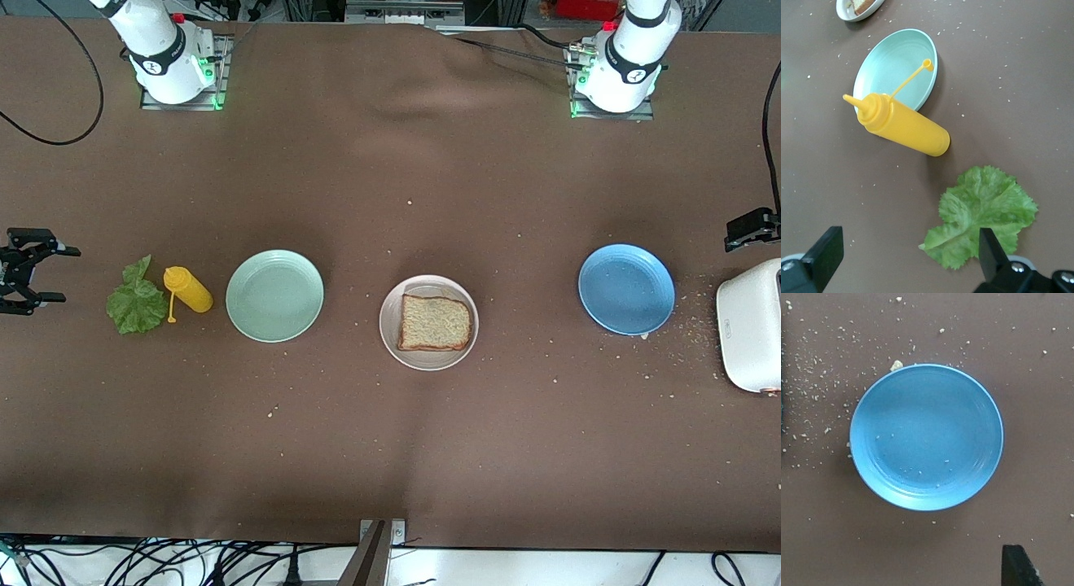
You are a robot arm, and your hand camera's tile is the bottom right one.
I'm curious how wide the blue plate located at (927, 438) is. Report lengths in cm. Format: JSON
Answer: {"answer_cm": 19.8}
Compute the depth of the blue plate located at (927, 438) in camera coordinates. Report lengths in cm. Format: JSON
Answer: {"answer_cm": 53.1}
